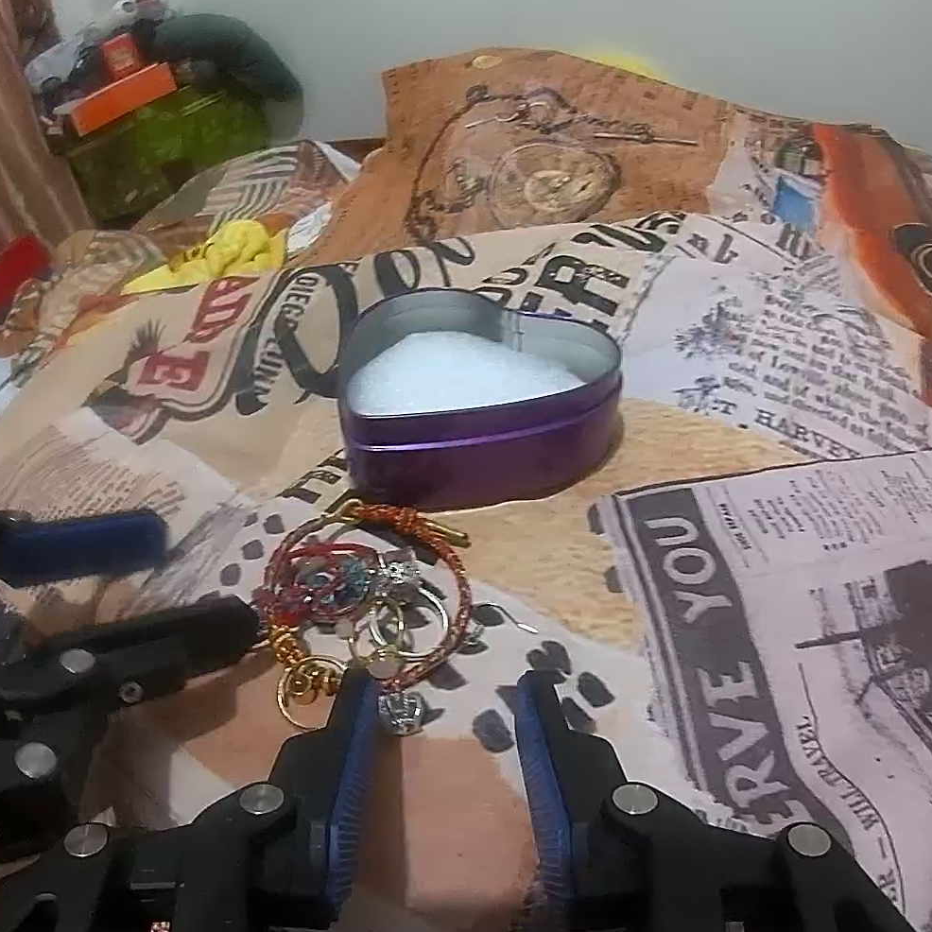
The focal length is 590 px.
**Question:** I'm wondering whether the purple heart tin is less wide than 5 centimeters. Answer yes or no.
**Answer:** No.

**Question:** Estimate the distance from the camera to the purple heart tin. A rough figure will do. Answer in a sentence.
**Answer:** That's 16 centimeters.

**Question:** Measure the cloth @ x=881, y=677 to the purple heart tin @ x=484, y=421, straight line. A rough figure will do. Tell me briefly.
**Answer:** Just about 14 centimeters.

